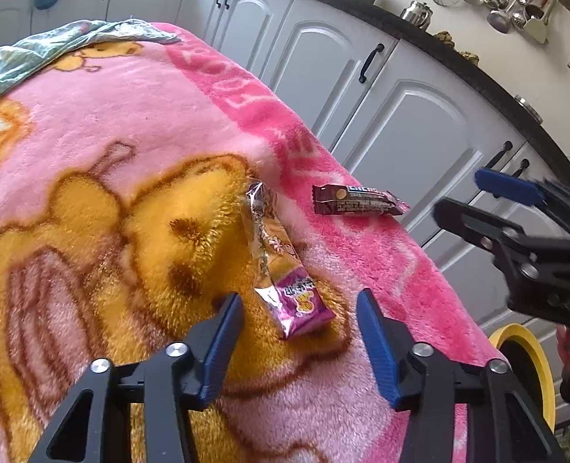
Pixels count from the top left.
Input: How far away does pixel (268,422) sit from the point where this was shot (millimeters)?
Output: 95 millimeters.
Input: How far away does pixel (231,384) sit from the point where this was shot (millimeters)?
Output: 101 millimeters.
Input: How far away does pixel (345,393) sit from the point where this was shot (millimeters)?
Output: 113 millimeters.
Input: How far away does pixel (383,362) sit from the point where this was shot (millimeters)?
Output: 78 millimeters.
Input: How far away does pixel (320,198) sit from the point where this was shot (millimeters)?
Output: 182 millimeters.
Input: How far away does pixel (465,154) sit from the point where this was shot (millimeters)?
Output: 516 millimeters.
